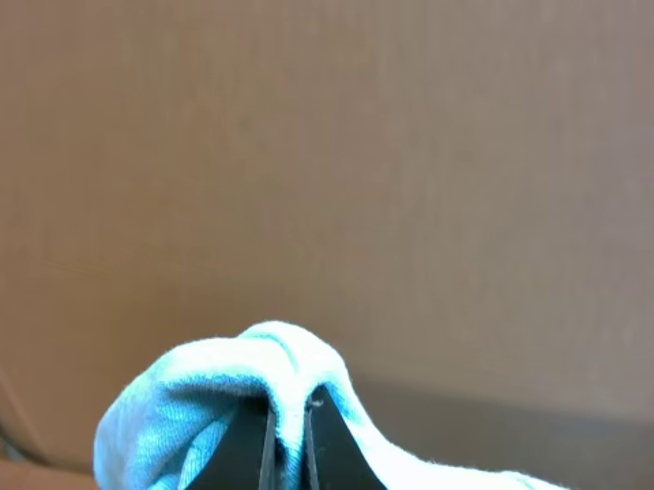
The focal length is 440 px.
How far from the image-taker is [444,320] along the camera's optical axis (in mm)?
376

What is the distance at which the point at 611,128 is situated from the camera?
27.5cm

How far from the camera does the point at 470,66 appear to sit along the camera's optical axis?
0.855ft

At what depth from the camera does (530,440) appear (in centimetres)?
47.5

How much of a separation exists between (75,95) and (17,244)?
0.173 m

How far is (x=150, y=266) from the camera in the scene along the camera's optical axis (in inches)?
14.76

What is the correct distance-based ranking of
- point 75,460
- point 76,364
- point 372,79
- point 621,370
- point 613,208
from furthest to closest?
point 75,460 → point 76,364 → point 621,370 → point 613,208 → point 372,79

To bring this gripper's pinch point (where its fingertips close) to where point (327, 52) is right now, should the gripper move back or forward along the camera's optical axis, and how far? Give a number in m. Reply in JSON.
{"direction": "forward", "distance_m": 0.166}

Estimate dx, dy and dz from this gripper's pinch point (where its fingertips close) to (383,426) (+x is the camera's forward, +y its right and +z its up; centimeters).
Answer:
(38.9, 6.9, -16.3)

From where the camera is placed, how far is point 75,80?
0.285 m

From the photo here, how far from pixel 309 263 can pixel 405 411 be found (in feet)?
0.698

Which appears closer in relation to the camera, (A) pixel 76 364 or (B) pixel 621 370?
(B) pixel 621 370

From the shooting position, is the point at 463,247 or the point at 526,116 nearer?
the point at 526,116

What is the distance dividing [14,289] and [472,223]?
42.9cm

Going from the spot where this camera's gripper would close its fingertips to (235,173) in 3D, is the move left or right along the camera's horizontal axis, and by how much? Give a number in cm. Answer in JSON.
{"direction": "left", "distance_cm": 5.7}

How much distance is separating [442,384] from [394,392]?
4.8 centimetres

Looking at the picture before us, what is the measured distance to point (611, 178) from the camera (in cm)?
29.3

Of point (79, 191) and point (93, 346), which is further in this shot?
point (93, 346)

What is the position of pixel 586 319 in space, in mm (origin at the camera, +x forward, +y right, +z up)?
(364, 203, -58)

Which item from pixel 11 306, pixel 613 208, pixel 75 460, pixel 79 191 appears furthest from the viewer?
pixel 75 460

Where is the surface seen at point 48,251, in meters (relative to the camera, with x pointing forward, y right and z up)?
(0.379, -0.253, -0.006)

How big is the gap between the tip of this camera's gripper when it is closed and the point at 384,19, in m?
0.226

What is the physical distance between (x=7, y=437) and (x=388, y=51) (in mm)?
746

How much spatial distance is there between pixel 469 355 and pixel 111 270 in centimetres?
32.8

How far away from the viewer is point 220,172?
0.314m

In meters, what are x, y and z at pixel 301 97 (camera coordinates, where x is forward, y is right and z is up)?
(0.278, -0.016, 0.093)

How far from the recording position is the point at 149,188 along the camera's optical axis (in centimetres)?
32.8
